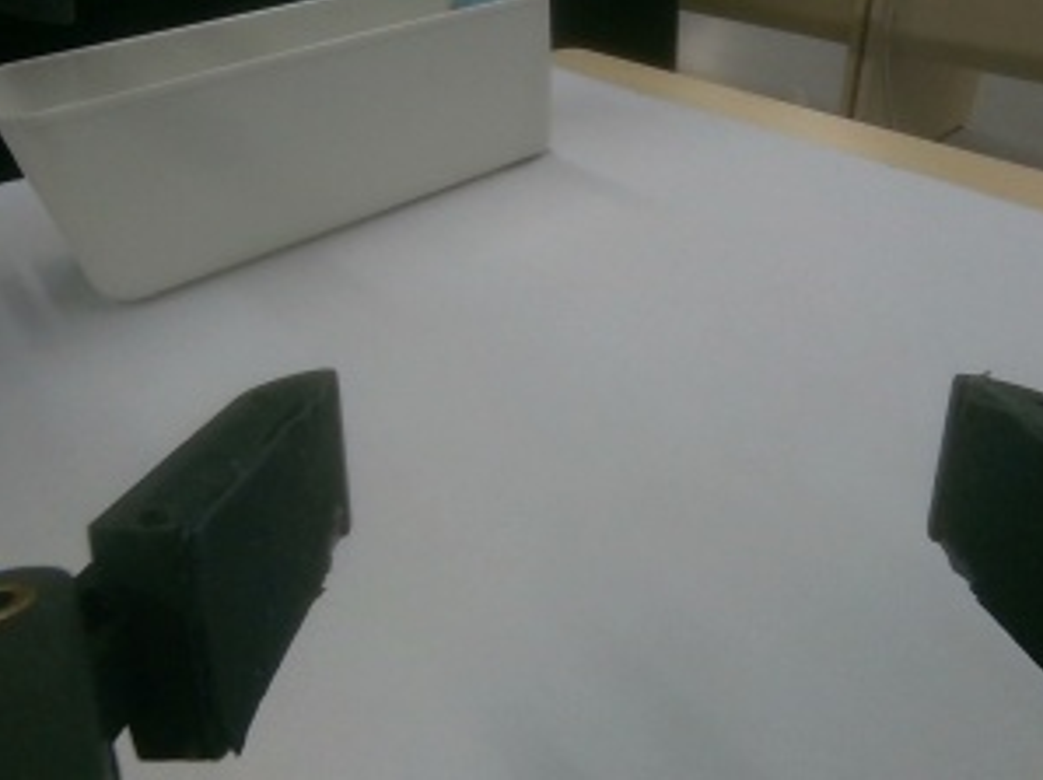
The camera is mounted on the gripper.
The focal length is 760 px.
- So how far away from us is the white bin located at (x=218, y=138) in this picture? [mm]
- 342 mm.
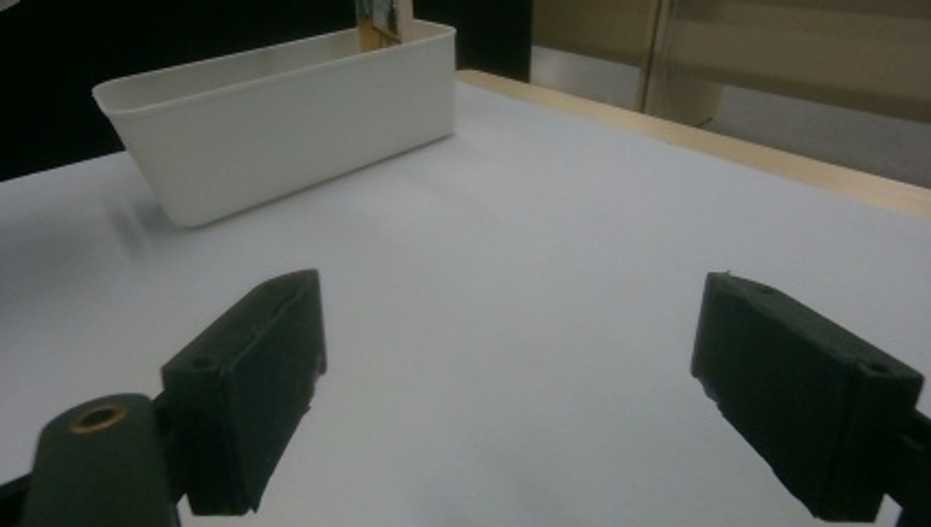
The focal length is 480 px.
- So how far away from us is the white bin located at (x=247, y=126) in this picture? [mm]
- 343 mm.
